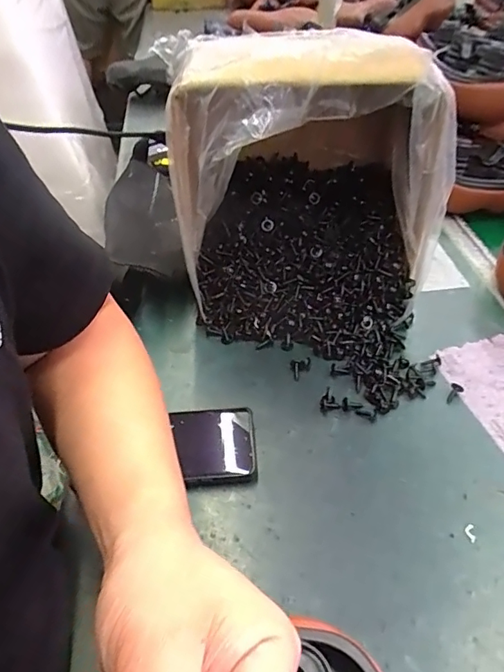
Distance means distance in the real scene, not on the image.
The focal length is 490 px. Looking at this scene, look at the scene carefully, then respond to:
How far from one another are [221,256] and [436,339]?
26.5 cm

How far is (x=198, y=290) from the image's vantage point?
1.862 ft

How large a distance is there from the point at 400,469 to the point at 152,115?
1018 mm

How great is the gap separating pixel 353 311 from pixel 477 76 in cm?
45.2

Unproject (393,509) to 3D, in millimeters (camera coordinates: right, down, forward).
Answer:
(120, 146, 410)

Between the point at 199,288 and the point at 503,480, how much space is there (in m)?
0.361

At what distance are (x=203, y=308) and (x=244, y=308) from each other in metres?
0.050

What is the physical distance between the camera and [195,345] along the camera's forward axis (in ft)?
1.848

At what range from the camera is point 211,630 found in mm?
184

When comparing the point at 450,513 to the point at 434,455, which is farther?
the point at 434,455

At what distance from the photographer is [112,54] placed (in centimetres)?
211.4

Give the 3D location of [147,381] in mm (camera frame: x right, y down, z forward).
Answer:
(-76, 33, 355)

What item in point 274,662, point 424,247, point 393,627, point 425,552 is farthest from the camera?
point 424,247

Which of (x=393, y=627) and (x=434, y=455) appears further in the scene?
(x=434, y=455)

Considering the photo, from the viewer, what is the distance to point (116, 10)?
1974 mm

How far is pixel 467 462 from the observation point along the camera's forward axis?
43.2 centimetres

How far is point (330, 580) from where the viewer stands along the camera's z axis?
0.374 metres

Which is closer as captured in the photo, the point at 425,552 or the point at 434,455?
the point at 425,552

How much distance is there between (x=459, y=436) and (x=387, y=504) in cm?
10.3

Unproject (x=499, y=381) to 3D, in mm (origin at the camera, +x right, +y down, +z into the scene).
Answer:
(259, 47, 507)

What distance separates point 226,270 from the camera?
572 millimetres

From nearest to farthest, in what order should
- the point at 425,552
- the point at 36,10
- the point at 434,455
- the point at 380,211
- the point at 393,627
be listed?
the point at 393,627 < the point at 425,552 < the point at 434,455 < the point at 380,211 < the point at 36,10

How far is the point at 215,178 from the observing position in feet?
1.614
